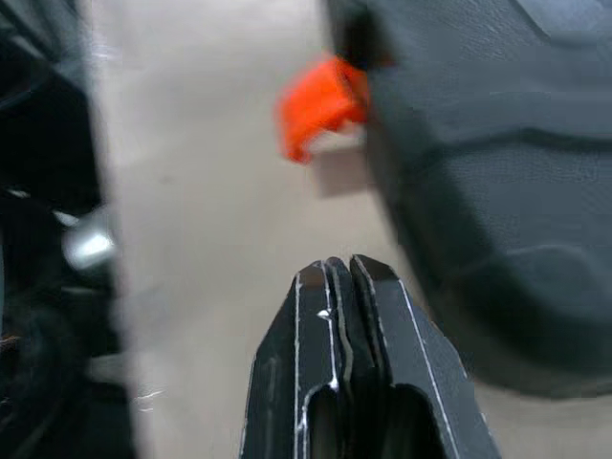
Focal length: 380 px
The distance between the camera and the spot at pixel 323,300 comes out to 70 mm.
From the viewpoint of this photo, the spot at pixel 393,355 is 59 mm away.
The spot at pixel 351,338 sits 66 mm from the camera.
